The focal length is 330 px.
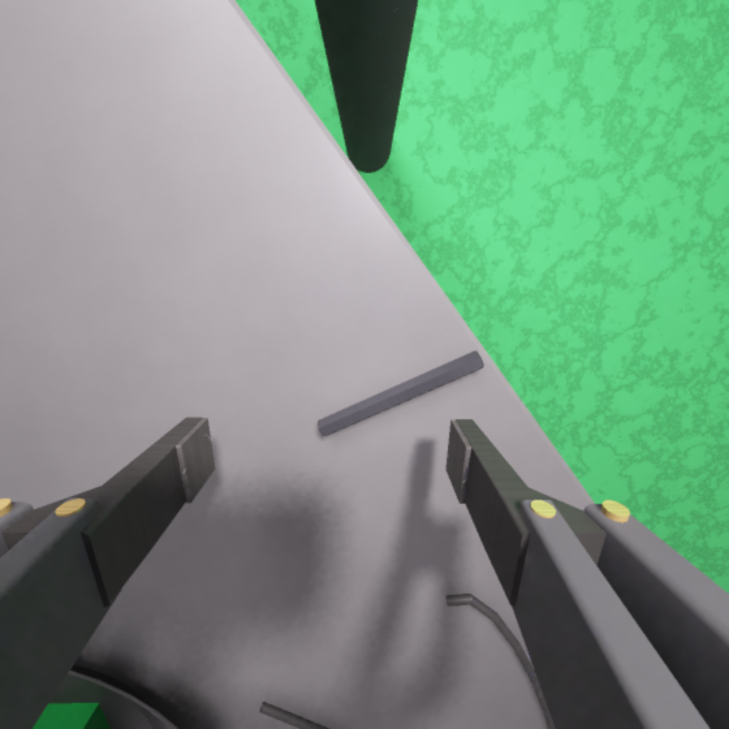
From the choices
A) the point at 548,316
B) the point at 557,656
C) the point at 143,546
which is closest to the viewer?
the point at 557,656

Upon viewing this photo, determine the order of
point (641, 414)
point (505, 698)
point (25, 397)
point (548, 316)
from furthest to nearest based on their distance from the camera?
point (641, 414), point (548, 316), point (505, 698), point (25, 397)

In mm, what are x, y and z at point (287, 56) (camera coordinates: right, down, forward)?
(-146, -578, 615)

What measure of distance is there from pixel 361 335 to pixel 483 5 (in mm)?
806

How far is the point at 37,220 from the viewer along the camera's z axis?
0.126 meters

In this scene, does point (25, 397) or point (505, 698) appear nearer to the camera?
point (25, 397)

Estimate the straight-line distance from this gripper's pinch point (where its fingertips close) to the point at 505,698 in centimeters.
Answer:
22.5

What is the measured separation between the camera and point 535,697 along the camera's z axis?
203 millimetres

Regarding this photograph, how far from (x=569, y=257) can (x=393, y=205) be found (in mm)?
398

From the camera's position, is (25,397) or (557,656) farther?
(25,397)

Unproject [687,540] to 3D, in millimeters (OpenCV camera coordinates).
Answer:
(920, 502, 932)

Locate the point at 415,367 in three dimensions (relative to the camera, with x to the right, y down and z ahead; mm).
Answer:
(22, 1, 141)

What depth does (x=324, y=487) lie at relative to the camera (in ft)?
0.525

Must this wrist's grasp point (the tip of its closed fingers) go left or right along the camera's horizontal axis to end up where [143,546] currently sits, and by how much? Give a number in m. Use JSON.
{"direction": "left", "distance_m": 0.042}

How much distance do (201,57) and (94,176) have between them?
0.057 meters

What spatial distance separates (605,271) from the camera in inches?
28.33

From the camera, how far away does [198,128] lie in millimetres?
116

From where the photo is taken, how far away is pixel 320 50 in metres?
0.612

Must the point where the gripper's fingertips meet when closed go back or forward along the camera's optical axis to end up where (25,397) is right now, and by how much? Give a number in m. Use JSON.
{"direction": "forward", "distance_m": 0.034}

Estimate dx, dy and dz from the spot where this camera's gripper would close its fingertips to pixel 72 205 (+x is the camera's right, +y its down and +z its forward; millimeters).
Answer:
(-99, -88, 10)

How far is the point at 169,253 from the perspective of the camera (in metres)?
0.129

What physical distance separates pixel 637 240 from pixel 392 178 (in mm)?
538

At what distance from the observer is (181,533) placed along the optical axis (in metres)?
0.170

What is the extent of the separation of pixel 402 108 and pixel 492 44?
190 mm

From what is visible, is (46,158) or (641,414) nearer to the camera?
(46,158)

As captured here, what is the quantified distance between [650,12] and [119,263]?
96.4 centimetres

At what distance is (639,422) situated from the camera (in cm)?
82.5
